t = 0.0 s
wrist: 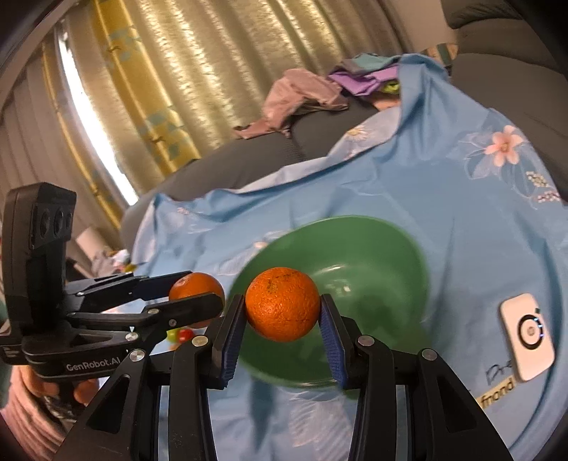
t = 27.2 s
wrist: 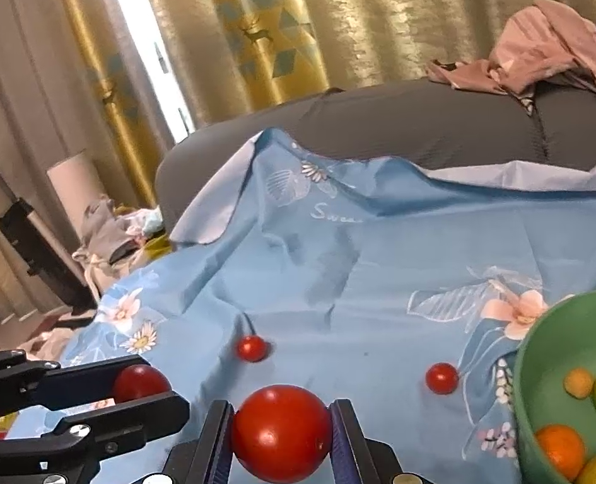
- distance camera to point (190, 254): 695 mm
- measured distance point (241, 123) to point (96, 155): 777 mm
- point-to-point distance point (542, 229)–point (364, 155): 305 mm
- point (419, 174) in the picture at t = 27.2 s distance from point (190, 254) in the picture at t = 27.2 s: 422 mm
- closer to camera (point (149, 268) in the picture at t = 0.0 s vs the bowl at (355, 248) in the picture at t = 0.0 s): The bowl at (355, 248) in the picture at t = 0.0 s
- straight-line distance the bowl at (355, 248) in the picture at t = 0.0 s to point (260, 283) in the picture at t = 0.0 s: 186 mm
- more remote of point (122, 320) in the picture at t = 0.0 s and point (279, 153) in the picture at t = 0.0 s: Point (279, 153) in the picture at t = 0.0 s
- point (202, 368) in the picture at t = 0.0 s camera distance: 66 mm
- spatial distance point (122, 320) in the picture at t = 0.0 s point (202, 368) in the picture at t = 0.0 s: 63 mm
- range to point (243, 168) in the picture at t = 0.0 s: 613 mm
